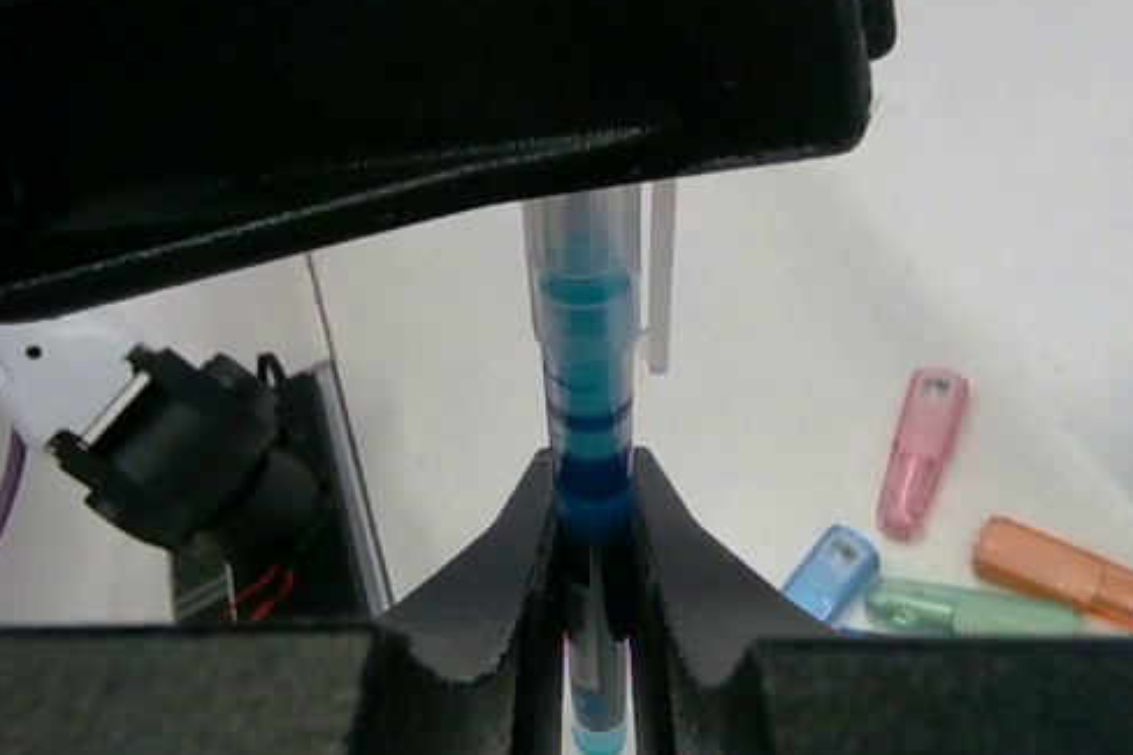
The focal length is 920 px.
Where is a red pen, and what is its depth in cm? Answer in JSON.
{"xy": [939, 393], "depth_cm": 43.2}
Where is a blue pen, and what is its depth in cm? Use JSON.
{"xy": [581, 235], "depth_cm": 9.8}
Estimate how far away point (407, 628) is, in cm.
7.7
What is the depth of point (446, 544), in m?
0.487
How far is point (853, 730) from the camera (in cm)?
3.2
